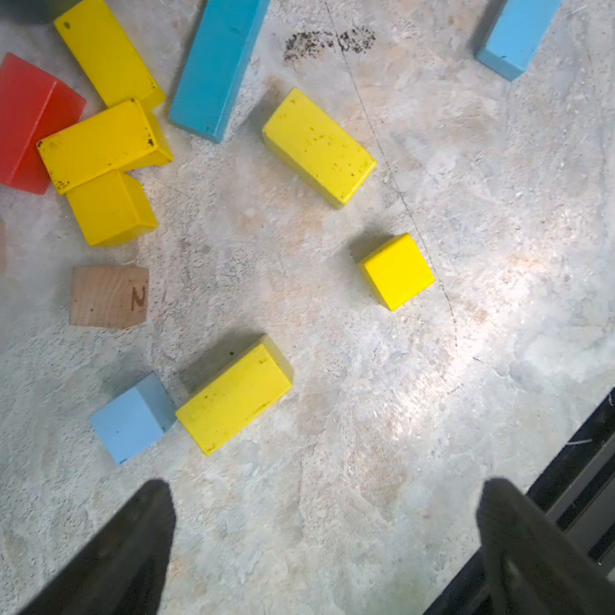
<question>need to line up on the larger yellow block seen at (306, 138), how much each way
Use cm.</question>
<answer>1.0 cm left and 5.0 cm up.</answer>
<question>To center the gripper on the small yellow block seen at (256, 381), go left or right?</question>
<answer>Left.</answer>
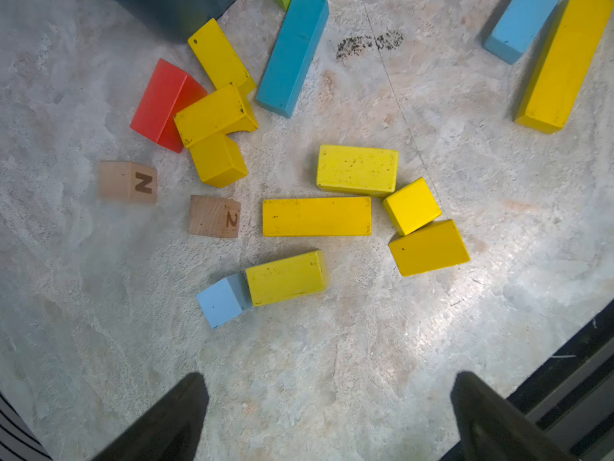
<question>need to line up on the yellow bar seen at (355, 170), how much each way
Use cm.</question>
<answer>1.9 cm right and 4.0 cm up.</answer>
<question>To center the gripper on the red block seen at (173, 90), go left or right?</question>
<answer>Left.</answer>
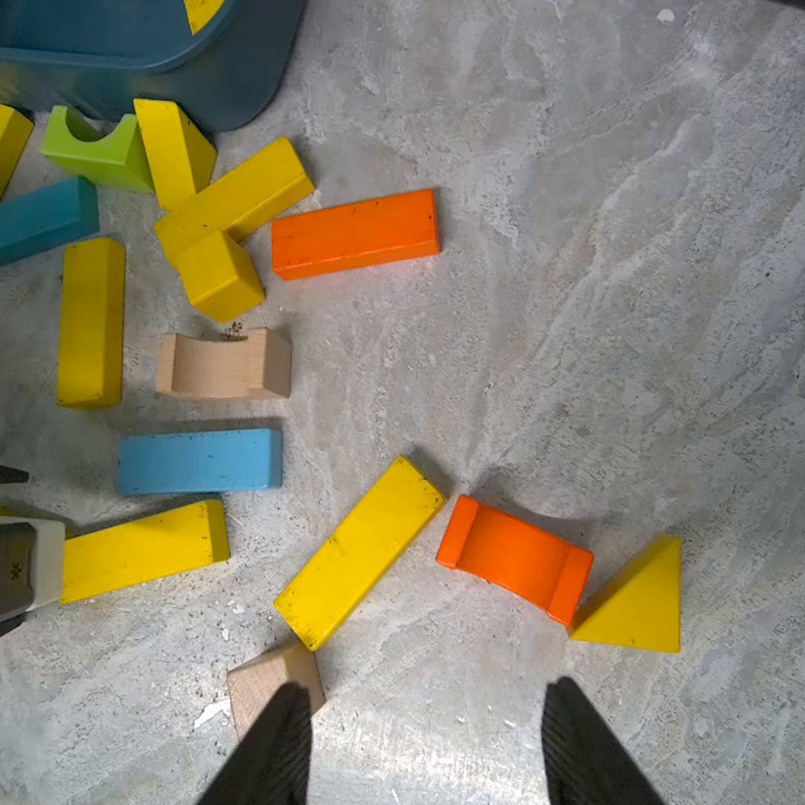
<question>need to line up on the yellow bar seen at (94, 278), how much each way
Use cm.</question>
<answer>18.4 cm left and 2.2 cm up.</answer>
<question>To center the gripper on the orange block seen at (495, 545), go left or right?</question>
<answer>Right.</answer>
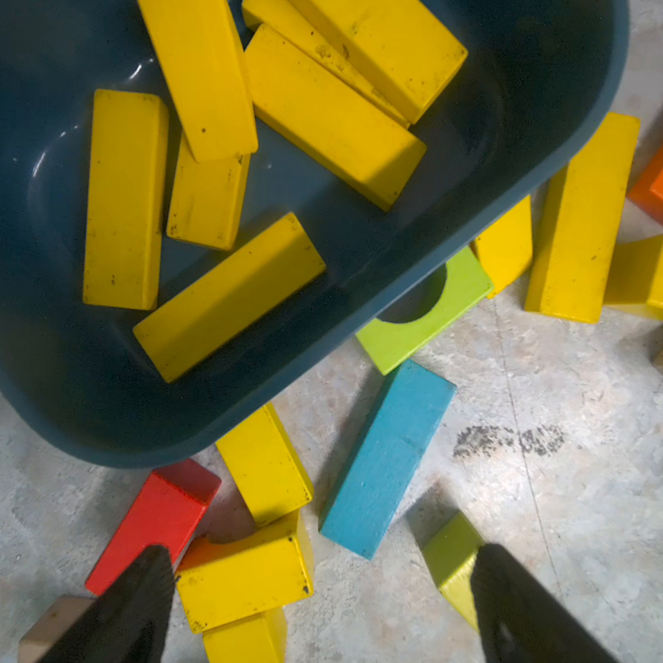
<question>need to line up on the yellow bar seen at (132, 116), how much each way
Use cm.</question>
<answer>8.4 cm left and 9.0 cm up.</answer>
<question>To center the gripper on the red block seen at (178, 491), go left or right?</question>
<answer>Left.</answer>
